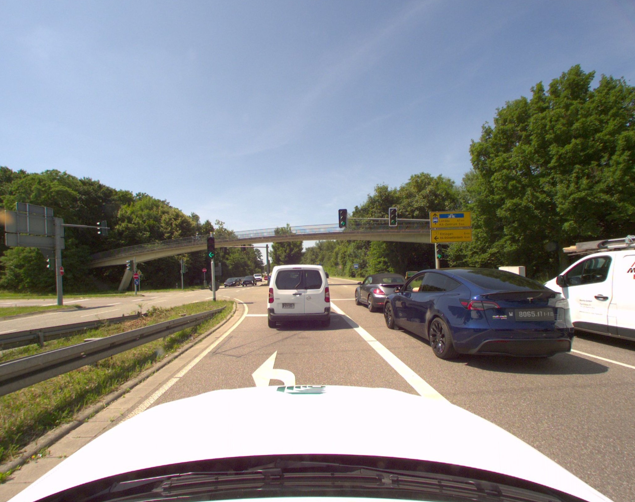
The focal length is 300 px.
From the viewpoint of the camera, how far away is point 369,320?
31.4 ft

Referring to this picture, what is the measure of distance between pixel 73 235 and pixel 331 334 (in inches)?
2266

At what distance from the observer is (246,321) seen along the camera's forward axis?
30.9 feet

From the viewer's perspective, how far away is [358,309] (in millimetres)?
12601

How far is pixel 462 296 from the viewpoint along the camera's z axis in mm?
5019

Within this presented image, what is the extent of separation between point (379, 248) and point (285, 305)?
40767 millimetres

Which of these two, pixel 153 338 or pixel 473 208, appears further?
pixel 473 208

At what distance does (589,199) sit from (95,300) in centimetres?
3679

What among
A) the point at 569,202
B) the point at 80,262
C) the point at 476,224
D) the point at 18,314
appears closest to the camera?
the point at 18,314

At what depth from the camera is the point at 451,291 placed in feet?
17.8

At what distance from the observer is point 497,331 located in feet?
15.0

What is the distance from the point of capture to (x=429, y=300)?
19.0ft

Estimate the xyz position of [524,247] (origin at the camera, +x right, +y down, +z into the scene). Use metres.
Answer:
(15.12, -0.21, 23.24)

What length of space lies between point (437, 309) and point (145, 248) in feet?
175

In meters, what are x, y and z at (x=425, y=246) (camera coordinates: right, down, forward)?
(15.67, -0.48, 45.29)

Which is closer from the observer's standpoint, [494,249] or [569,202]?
[569,202]

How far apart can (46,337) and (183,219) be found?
57107 millimetres

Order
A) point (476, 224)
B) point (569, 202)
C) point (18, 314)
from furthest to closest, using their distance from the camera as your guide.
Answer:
point (476, 224), point (569, 202), point (18, 314)

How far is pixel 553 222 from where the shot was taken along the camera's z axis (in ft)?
69.9

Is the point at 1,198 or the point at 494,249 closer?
the point at 494,249

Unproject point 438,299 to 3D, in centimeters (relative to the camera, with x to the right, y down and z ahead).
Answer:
(216, 88, 551)

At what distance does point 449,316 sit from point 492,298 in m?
0.70

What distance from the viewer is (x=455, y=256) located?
3175 centimetres
